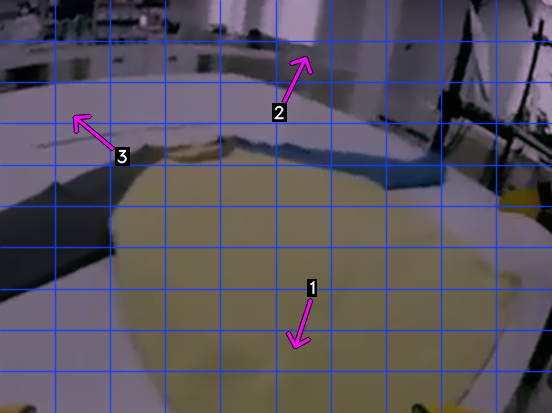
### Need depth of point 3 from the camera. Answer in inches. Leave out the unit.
21.8

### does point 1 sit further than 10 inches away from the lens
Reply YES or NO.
NO

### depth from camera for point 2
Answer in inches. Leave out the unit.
94.4

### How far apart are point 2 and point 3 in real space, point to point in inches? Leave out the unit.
84.3

